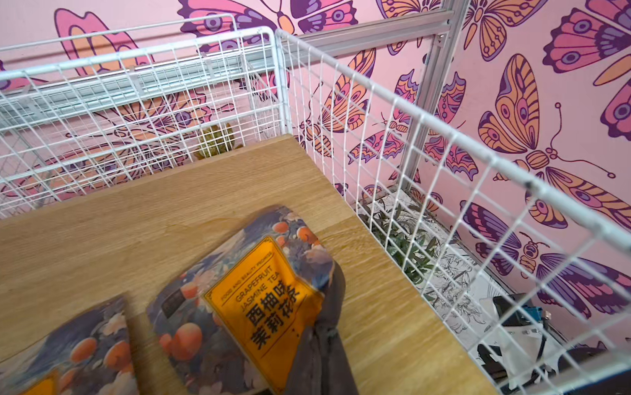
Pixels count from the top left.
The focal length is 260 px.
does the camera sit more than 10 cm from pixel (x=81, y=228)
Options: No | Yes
Yes
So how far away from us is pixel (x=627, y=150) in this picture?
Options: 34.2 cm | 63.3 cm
34.2 cm
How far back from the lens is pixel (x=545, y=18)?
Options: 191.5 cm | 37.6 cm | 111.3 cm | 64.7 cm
37.6 cm
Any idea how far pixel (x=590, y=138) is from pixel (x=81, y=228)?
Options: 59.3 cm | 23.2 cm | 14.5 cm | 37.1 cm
59.3 cm
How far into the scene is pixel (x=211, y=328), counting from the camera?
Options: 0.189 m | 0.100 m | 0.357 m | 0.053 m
0.100 m
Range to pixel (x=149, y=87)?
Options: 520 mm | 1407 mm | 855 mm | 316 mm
316 mm
